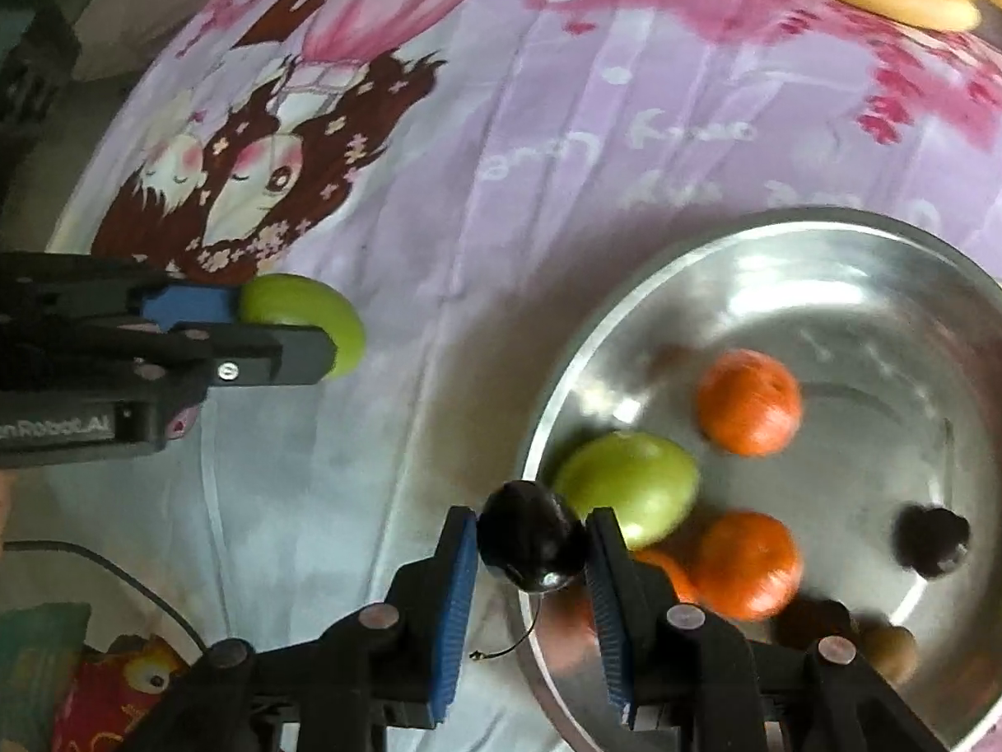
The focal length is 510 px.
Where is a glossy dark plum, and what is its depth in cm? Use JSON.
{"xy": [533, 536], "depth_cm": 10.6}
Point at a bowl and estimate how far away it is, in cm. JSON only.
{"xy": [927, 268], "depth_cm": 14.3}
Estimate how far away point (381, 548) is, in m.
0.204
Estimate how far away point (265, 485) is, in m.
0.227
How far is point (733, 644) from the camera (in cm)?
6.5
